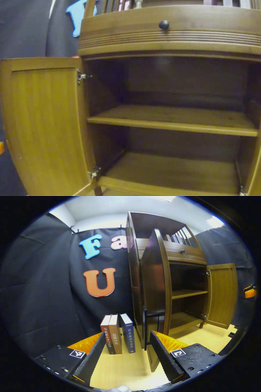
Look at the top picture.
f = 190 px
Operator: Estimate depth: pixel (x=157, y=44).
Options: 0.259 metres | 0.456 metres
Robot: 0.456 metres
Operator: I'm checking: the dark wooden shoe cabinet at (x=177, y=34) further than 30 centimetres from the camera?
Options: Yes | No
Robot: Yes
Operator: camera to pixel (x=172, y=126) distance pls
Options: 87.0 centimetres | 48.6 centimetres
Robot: 48.6 centimetres
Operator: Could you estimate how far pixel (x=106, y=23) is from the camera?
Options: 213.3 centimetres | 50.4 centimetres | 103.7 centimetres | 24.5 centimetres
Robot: 50.4 centimetres
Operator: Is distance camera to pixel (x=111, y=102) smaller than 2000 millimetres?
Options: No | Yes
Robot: Yes
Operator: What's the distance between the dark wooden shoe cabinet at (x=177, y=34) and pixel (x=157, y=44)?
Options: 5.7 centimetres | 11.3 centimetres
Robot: 5.7 centimetres
